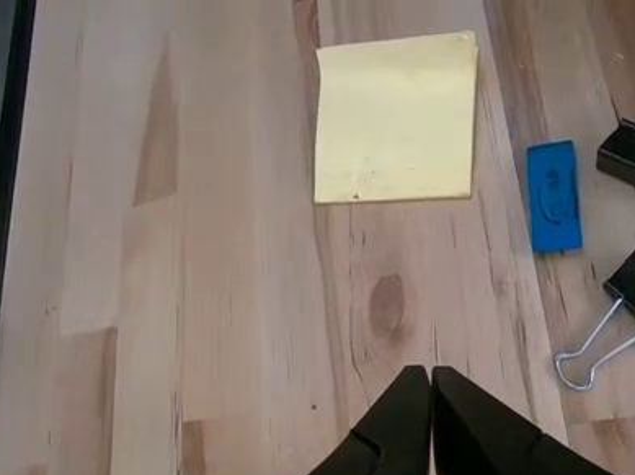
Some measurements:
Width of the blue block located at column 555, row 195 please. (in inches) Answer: ~0.8 inches
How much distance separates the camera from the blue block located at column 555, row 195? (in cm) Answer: ~21.4 centimeters
